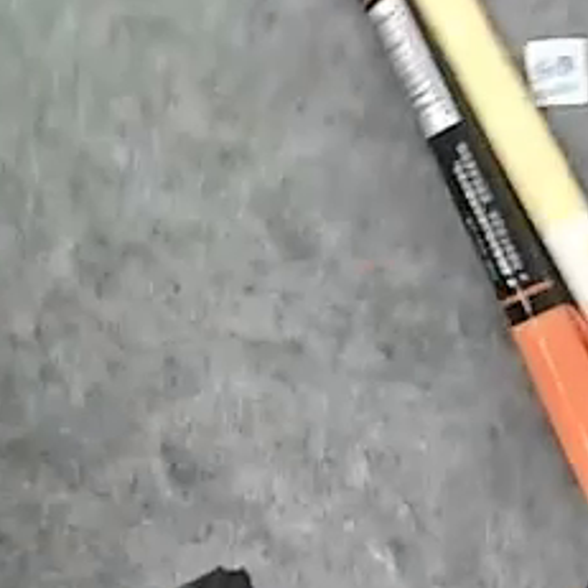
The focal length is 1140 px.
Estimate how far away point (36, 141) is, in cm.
22.8
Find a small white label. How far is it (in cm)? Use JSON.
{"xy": [553, 67], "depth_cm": 23.5}
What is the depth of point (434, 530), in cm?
23.0
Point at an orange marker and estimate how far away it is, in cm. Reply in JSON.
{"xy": [477, 194], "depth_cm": 22.6}
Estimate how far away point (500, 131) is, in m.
0.225
